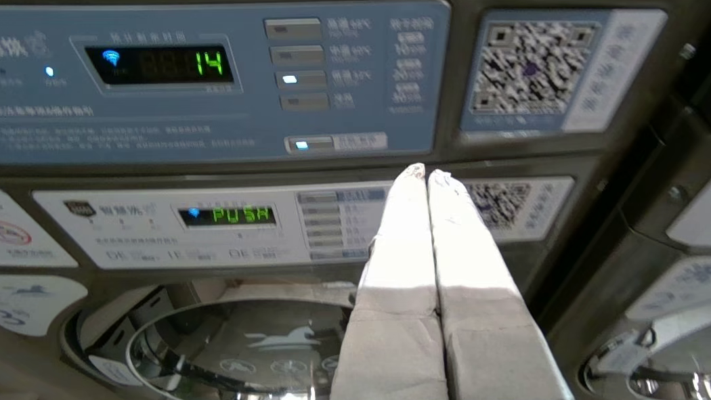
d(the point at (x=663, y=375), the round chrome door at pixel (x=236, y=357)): 28.3 inches.
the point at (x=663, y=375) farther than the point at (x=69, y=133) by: 17.7 inches.
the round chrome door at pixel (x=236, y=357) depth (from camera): 24.9 inches.
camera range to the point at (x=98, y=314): 20.5 inches.
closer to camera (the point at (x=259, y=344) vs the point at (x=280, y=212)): The point at (x=280, y=212).
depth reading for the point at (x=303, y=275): 16.5 inches.
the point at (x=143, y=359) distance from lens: 24.9 inches.
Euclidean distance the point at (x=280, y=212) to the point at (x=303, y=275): 3.9 inches.
